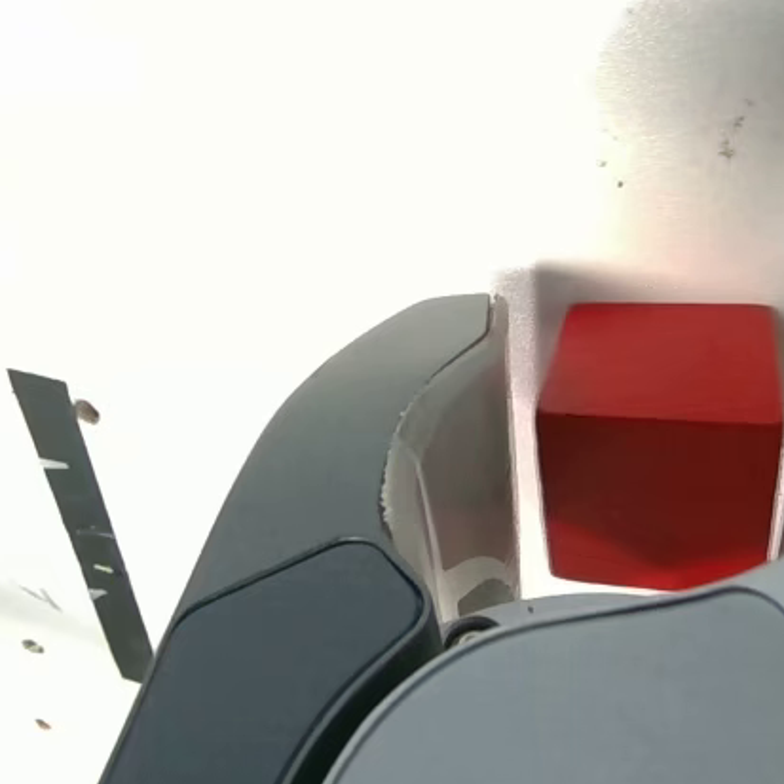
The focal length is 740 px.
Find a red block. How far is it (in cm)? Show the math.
Location: (661, 450)
Edges: (538, 447), (781, 447)
Size in pixels = 781 - 538 = 243 px
Physical size ≈ 3.7 cm
Distance from the camera = focal length * physical size / size in pixels = 740 * 3.7 / 243 = 11.3 cm
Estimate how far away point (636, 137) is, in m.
0.136
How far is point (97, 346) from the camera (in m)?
0.198
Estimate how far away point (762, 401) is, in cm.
11.5
